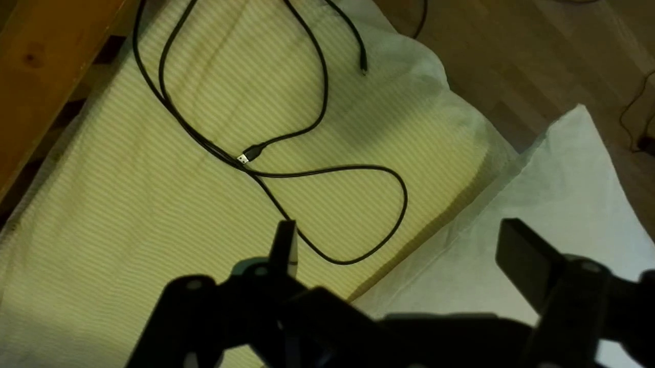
- How far is the surface at 523,72 away from the surface at 89,245?
- ~133.7 cm
- is there a wooden floor here
- Yes
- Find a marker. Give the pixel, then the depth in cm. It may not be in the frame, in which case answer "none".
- none
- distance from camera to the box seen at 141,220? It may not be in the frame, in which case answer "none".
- none
